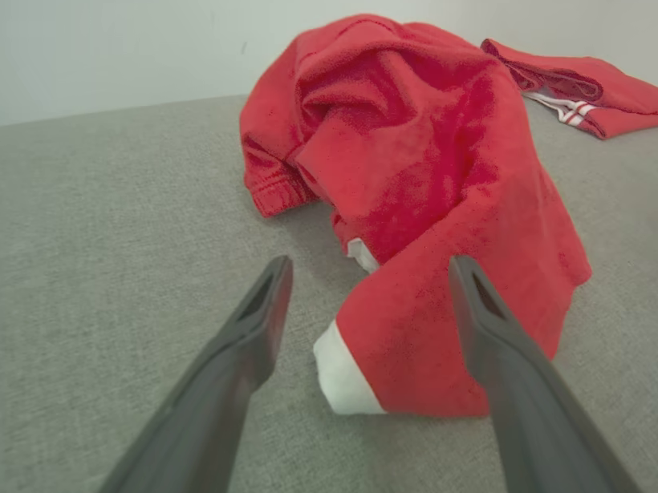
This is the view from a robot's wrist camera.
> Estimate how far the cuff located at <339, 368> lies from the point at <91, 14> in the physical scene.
20 in.
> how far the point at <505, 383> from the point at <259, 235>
6 in.
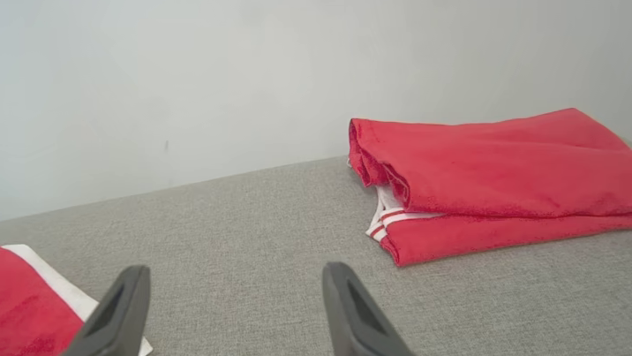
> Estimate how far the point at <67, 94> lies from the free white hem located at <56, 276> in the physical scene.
17 in.
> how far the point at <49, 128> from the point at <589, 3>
28 in.
